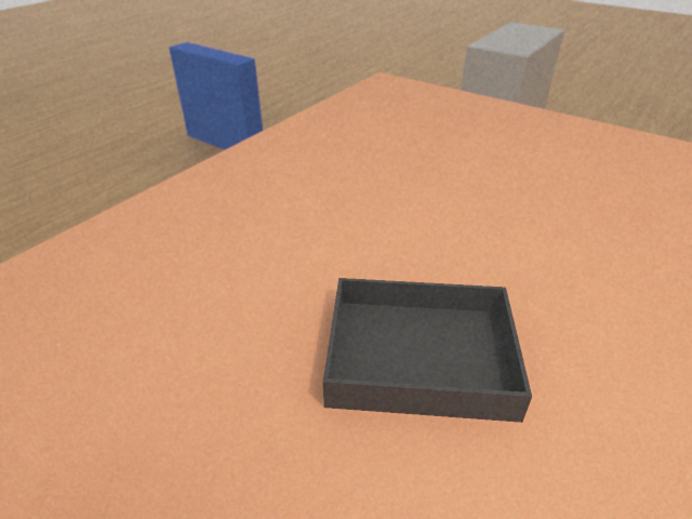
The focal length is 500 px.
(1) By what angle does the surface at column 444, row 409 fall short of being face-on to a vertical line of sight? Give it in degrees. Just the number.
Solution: 90
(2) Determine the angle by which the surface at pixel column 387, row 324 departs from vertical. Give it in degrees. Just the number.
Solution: 90
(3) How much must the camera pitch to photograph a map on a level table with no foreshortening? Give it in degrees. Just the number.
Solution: 51
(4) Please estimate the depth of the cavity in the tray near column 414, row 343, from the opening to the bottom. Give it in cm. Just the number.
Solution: 2
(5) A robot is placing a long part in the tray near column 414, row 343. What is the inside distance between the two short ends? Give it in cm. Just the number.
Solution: 9
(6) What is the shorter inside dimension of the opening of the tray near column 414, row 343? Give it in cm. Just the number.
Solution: 7
